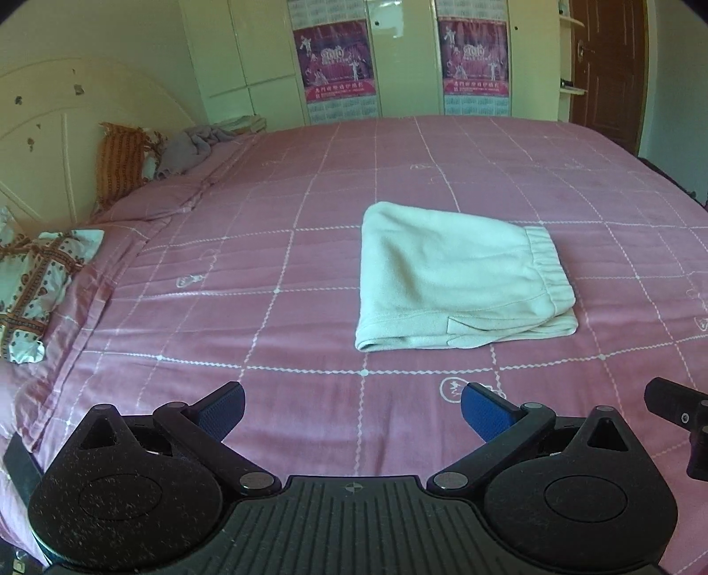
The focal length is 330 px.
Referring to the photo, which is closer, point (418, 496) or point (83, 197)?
point (418, 496)

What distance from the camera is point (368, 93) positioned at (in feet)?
4.95

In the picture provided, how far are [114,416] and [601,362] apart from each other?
0.47 metres

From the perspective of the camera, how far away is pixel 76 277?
1.779 ft

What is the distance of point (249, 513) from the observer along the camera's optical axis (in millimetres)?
52

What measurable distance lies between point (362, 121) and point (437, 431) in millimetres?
1247

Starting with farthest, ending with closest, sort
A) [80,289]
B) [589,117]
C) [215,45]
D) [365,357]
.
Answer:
[589,117] → [215,45] → [80,289] → [365,357]

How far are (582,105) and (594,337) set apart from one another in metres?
2.44

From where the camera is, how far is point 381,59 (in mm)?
1364

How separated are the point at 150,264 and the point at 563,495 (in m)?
0.77

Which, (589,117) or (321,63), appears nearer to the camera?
(321,63)

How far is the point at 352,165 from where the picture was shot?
2.769 ft

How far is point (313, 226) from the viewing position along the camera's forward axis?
62.2cm

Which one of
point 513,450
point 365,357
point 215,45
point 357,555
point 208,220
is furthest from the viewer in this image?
point 215,45

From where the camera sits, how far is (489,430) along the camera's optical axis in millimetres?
109

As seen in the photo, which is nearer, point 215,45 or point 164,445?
point 164,445

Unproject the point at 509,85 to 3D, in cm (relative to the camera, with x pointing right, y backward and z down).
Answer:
(85.0, -138.5, -123.2)

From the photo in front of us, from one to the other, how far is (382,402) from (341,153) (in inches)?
31.79

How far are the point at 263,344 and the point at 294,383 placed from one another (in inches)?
3.33

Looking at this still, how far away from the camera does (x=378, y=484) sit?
62 millimetres

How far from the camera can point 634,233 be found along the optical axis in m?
0.50

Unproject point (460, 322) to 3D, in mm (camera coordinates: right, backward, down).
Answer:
(126, -387, 18)

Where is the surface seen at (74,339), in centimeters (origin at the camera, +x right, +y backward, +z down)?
(-55.6, -47.9, 6.1)
